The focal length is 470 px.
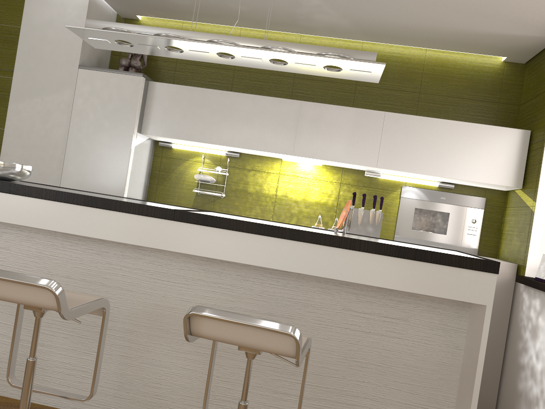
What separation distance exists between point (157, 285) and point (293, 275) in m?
0.71

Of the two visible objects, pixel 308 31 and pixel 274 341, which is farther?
pixel 308 31

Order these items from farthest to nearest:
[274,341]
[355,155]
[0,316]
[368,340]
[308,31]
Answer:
[308,31], [355,155], [0,316], [368,340], [274,341]

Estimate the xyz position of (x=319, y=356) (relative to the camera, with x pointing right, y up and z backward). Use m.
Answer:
(0.23, -0.75, -2.33)

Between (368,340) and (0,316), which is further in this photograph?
(0,316)

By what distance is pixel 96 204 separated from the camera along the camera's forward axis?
2.26 meters

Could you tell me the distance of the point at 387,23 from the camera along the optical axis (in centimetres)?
344

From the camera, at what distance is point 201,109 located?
3.74 metres

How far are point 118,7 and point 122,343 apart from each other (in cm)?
285

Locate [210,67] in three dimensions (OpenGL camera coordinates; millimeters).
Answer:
(-536, 1185, -4083)

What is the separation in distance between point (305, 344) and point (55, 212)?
138cm

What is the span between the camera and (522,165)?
3457mm

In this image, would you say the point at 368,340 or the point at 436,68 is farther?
the point at 436,68

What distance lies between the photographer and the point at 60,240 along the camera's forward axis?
250 centimetres

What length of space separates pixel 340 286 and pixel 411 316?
0.37 metres

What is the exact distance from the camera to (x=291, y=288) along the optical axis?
2.35 m

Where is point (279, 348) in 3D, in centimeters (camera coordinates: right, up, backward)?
(2, -47, -155)

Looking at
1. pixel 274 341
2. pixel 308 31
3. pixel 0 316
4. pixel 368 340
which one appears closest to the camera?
pixel 274 341

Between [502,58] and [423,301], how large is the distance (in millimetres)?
2510

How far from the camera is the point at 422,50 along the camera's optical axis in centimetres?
388

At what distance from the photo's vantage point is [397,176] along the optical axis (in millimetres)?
3883

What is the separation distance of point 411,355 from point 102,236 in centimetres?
159

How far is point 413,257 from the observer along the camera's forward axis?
2.08m
